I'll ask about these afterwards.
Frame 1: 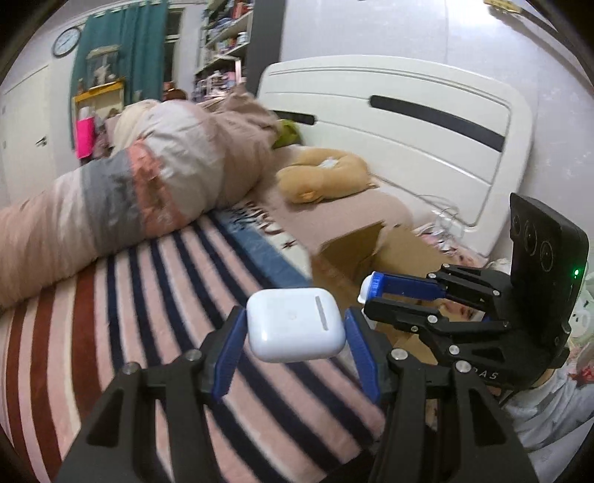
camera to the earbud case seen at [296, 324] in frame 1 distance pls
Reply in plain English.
Approximately 10.9cm.
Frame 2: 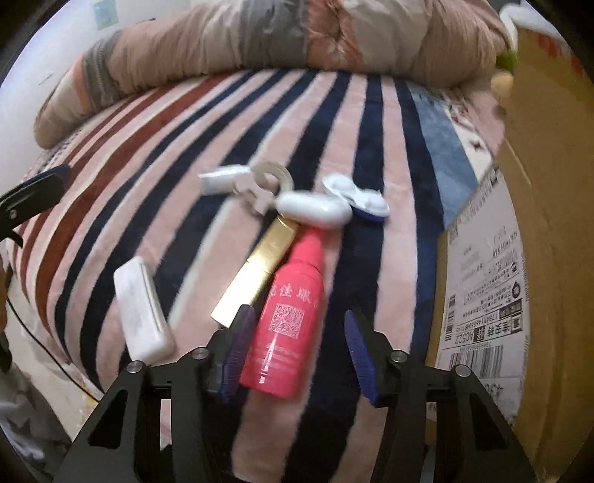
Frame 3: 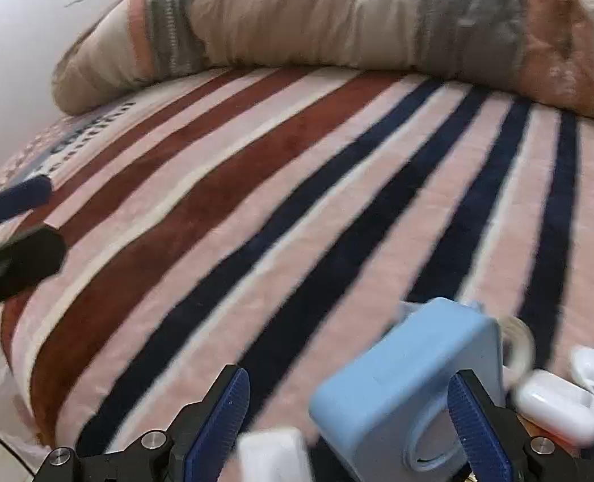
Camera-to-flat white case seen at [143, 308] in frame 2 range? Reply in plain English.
Close to 13.0cm.
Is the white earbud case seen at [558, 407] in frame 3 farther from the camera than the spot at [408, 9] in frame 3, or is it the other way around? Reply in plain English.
The spot at [408, 9] in frame 3 is farther.
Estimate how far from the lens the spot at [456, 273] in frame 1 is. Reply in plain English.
Around 16.9cm.
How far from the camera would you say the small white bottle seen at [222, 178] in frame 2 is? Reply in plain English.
It's about 18.7cm away.
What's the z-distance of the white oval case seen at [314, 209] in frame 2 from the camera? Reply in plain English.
Approximately 15.7cm.
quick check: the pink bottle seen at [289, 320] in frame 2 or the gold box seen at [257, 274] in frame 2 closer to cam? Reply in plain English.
Going with the pink bottle.
